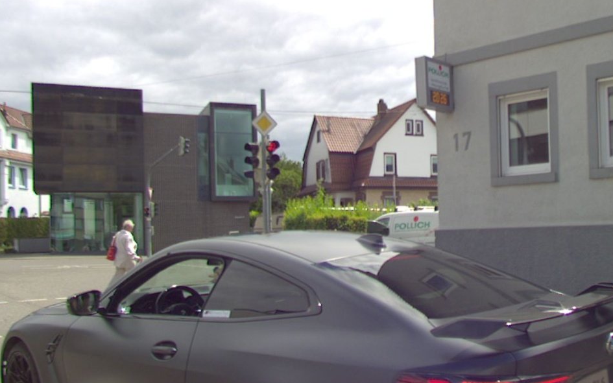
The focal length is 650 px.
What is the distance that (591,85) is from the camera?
30.4ft

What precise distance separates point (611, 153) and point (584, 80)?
1148mm

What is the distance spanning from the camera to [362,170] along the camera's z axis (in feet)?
151

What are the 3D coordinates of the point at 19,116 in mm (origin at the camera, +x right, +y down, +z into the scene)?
(-27033, -6881, 64604)

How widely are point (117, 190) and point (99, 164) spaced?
1791 millimetres

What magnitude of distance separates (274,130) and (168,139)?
28999mm

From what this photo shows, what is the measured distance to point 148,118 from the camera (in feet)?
137

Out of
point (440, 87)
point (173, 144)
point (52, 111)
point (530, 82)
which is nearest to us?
point (530, 82)

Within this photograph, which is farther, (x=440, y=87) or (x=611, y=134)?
(x=440, y=87)

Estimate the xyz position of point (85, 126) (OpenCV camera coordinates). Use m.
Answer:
(-13.03, -3.74, 40.00)

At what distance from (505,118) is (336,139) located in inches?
1527

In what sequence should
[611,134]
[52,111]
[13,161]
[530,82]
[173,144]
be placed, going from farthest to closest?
[13,161] > [173,144] > [52,111] > [530,82] > [611,134]

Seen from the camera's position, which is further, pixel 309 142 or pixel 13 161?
pixel 13 161

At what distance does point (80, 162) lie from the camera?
39736mm

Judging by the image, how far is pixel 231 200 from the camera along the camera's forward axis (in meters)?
42.5

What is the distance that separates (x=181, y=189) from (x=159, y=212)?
6.28 feet

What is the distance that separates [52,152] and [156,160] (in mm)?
5878

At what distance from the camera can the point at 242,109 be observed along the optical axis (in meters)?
43.1

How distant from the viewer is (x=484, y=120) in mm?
10538

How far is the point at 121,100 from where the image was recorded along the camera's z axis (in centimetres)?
4074

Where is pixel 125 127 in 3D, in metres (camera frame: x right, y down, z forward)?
(-10.89, -3.72, 40.70)

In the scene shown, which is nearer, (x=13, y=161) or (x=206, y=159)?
(x=206, y=159)

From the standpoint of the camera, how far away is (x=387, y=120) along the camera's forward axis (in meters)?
49.3
